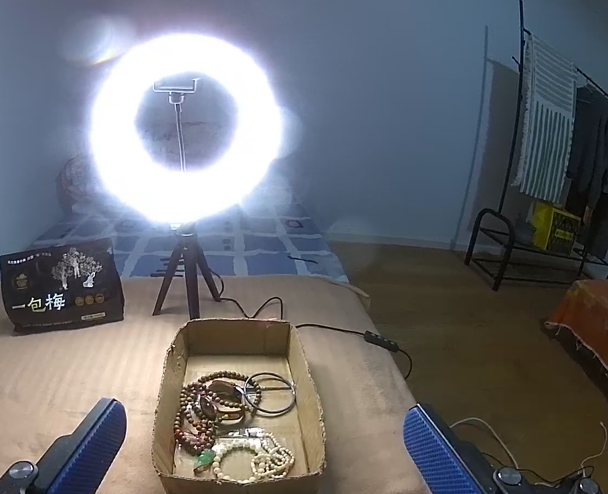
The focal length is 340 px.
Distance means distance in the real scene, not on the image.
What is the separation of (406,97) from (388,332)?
1325 mm

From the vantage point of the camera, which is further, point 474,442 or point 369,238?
point 369,238

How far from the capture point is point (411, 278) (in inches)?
66.34

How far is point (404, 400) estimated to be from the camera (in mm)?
452

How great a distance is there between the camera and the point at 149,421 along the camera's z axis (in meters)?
0.349

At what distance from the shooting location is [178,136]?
46.1 cm

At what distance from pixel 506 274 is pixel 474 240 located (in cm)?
31.1

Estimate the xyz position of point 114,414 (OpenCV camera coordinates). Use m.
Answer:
(-0.062, 0.054, 0.088)

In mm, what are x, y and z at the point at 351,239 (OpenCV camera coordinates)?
(290, -50, 2054)

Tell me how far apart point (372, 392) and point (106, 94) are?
599 mm

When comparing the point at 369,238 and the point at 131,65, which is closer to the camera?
the point at 131,65

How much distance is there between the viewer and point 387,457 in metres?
0.348

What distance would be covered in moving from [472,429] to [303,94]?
1.650 metres

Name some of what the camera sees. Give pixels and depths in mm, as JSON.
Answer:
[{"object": "green pendant", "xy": [205, 465], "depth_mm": 297}]

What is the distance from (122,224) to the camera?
104.4 centimetres

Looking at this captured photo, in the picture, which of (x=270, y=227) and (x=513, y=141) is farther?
(x=513, y=141)

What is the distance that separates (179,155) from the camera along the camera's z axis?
0.471 meters

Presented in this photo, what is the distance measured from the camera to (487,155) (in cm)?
195.7
